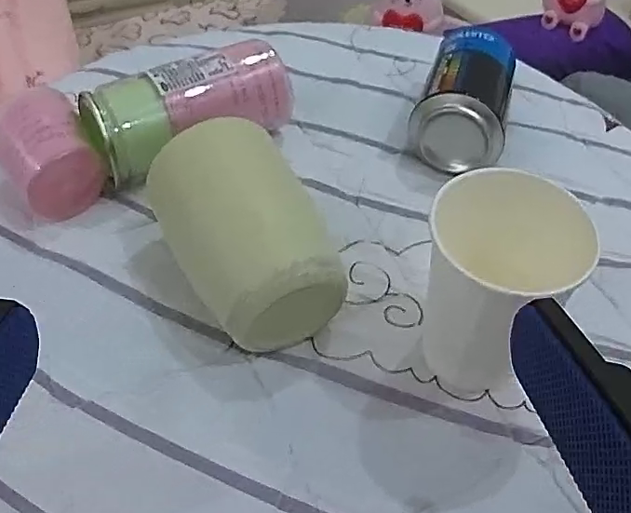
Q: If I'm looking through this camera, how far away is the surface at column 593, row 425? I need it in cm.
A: about 8.5 centimeters
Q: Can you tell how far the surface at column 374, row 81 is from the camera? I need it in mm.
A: about 454 millimeters
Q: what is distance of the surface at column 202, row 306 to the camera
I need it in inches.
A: about 11.7 inches
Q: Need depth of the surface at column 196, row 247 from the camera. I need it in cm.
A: about 26.4 centimeters
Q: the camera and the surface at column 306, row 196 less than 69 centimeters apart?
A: yes
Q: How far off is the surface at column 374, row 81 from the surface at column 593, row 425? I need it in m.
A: about 0.407 meters
